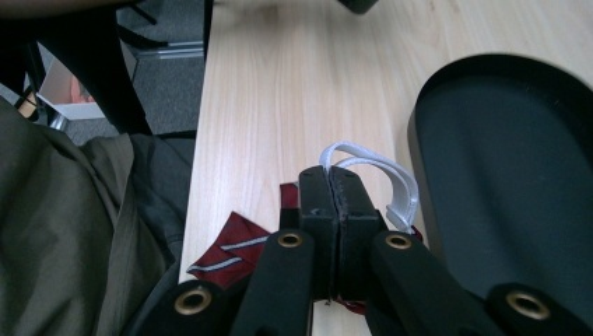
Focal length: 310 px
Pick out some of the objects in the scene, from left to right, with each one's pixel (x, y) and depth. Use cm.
1. white box: [55, 90], 108.3 cm
2. dark red striped cloth: [239, 244], 24.8 cm
3. black oval tray: [501, 146], 26.5 cm

